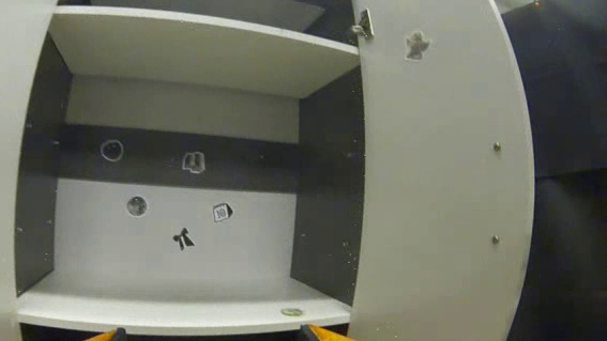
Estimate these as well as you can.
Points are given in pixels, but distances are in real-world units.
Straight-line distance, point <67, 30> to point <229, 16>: 13.7 inches.
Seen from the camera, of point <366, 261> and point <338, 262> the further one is point <338, 262>.
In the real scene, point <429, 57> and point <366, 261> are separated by 12.2 inches, point to point.
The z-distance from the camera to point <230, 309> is 18.2 inches.
